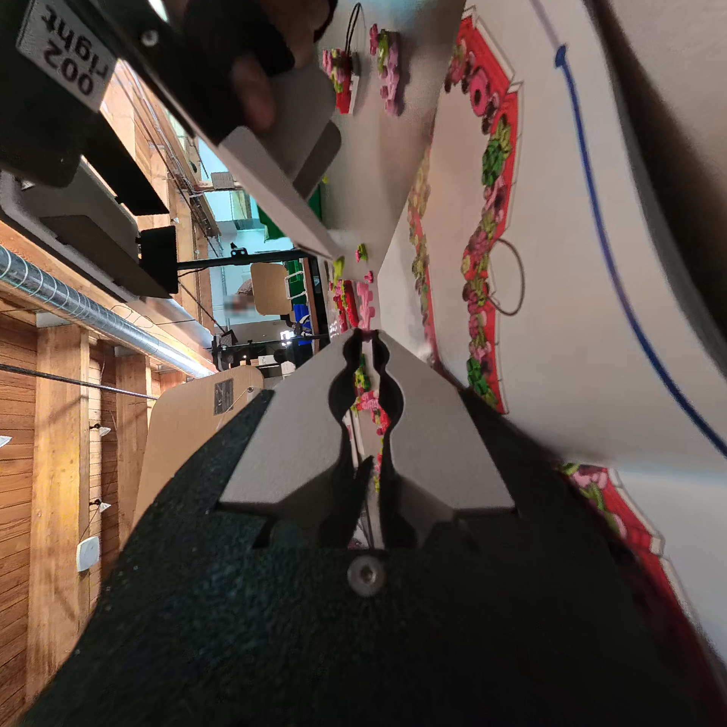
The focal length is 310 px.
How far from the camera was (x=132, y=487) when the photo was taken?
397.0cm

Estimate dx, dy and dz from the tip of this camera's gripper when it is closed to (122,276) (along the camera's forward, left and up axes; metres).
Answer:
(0.410, 0.444, 0.145)

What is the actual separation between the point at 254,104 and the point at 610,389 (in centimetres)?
15.9

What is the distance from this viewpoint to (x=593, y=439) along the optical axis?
6.5 centimetres

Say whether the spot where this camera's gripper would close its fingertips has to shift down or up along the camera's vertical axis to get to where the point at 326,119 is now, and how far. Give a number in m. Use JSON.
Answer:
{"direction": "up", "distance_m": 0.095}

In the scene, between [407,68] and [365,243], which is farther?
[365,243]

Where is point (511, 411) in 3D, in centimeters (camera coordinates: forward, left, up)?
(8.6, -4.1, -1.4)

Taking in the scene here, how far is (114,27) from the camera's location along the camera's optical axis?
107 millimetres

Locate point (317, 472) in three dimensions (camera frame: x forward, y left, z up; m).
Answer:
(0.070, 0.010, -0.025)

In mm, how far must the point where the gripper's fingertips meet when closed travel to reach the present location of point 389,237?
74

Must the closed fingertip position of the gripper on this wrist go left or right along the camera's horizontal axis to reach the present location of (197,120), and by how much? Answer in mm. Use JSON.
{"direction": "left", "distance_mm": 65}

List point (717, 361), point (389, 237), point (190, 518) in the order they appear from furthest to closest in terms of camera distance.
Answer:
point (389, 237) → point (190, 518) → point (717, 361)

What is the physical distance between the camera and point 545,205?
66 millimetres

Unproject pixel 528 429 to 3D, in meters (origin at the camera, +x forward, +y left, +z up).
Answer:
(0.082, -0.044, -0.018)

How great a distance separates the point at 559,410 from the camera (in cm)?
7.0

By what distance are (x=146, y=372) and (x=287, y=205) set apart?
17.153 ft

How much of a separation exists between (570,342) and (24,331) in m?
4.399

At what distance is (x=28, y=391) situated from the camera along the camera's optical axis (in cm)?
290.2

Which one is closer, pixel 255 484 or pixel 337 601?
pixel 337 601

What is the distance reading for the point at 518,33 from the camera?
0.230ft

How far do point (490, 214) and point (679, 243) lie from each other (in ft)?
0.152

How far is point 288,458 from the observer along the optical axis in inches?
2.90

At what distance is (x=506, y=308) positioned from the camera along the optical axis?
0.080 meters

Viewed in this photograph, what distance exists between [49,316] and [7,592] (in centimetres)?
243.1

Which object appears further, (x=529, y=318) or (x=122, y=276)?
(x=122, y=276)

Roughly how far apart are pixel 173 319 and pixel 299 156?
16.742 ft

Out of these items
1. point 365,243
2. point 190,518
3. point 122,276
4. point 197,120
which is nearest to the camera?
point 190,518
